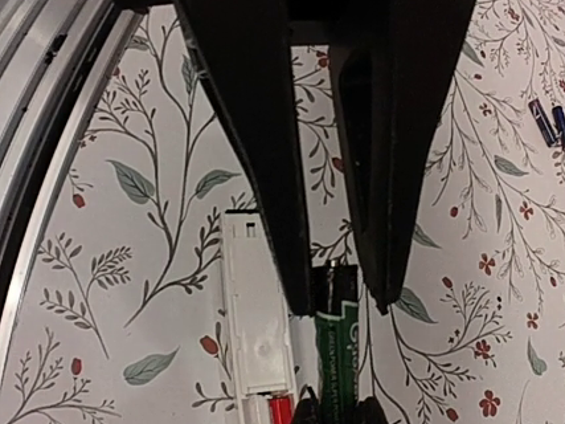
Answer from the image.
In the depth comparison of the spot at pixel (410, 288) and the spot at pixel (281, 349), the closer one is the spot at pixel (281, 349).
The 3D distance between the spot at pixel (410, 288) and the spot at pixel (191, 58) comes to 19.9 cm.
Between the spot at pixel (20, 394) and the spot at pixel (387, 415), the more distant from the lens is the spot at pixel (387, 415).
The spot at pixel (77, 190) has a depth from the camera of 23.4 cm.
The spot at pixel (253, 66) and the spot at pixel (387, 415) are 21.8 cm apart.
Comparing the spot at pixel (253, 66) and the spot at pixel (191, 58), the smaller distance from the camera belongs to the spot at pixel (253, 66).
